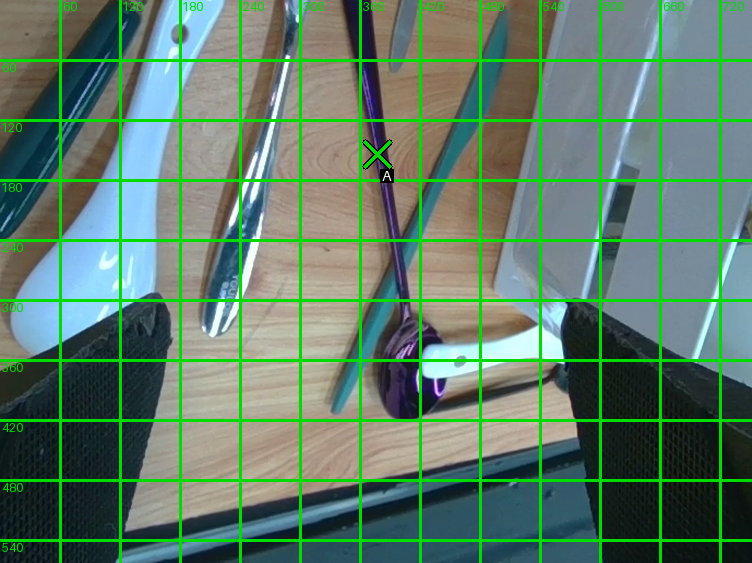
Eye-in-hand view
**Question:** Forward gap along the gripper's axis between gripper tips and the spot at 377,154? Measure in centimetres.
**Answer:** Something like 12.2 centimeters.

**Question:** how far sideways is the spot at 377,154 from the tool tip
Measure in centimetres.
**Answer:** Maybe 0.4 centimeters right.

